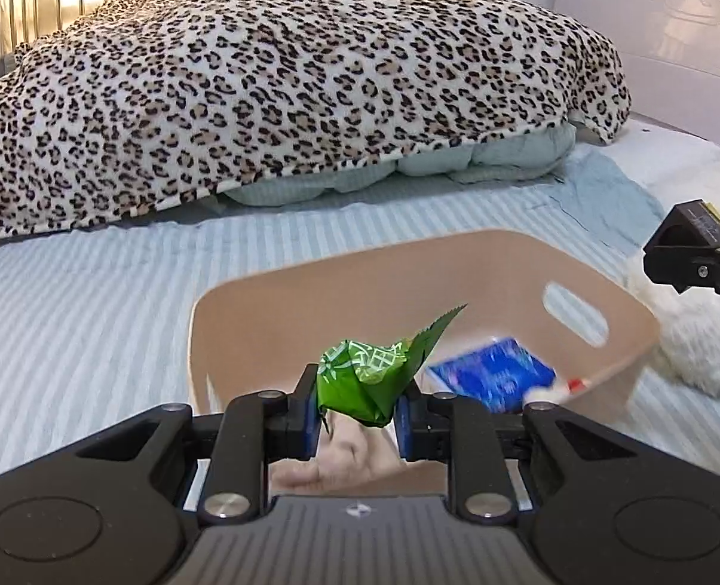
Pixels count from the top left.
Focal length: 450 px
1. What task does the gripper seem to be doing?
Moving a green packet into or out of a bin
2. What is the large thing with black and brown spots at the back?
A leopard-print blanket
3. From where the camera sits, does the leopard-print blanket at (269, 100) lie nearer than the green candy wrapper at (364, 377)? True or false?
false
4. The surface at (503, 351) — depth, in inches? Round it. Tell me briefly.
15 in or so.
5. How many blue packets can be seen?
There is one blue packet.
6. Which of the blue striped sheet at (30, 327) or the blue packet at (493, 377) is the shorter distance from the camera? Tell me briefly.
The blue packet is closer to the camera.
